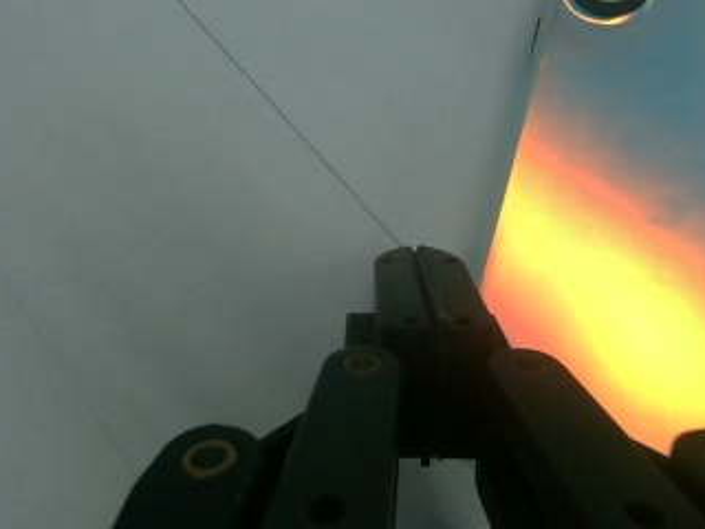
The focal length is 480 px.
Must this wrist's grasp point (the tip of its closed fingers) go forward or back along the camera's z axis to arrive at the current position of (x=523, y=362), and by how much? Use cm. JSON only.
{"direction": "back", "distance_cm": 3.9}

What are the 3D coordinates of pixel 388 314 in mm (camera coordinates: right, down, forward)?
(6, 8, 81)

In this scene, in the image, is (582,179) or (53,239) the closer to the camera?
(582,179)

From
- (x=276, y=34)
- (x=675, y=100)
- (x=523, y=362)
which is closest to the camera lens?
(x=523, y=362)

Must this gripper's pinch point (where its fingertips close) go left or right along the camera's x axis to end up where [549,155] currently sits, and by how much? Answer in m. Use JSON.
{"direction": "right", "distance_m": 0.038}

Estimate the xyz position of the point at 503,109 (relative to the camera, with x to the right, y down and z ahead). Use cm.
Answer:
(4.0, -4.1, 12.6)

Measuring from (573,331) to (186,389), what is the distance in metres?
0.101

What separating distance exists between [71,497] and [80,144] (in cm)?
9.9

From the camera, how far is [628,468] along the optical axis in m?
0.051

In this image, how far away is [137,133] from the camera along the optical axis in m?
0.142

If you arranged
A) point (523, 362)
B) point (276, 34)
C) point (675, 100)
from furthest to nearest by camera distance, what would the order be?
1. point (276, 34)
2. point (675, 100)
3. point (523, 362)

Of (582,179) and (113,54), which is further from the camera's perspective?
(113,54)

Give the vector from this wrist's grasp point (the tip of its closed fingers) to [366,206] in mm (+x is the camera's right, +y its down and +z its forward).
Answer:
(-9, -22, 16)

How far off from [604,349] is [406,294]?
0.199ft

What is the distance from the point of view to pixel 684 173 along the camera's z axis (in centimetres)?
11.6

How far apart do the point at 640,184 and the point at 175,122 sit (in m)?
0.128

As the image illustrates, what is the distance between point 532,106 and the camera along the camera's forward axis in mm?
125

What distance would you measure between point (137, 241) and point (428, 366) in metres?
0.097

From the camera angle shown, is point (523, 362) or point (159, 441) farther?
point (159, 441)

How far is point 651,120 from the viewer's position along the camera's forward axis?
4.70 inches

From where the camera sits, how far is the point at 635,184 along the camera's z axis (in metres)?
0.118

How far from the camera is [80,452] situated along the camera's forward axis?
0.132m

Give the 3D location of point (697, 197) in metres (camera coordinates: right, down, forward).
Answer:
(0.086, -0.017, 0.115)

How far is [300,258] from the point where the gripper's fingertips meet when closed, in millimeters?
33

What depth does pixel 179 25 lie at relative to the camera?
14.5 centimetres

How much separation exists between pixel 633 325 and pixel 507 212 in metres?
0.041

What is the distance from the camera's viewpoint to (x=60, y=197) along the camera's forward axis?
0.143 meters
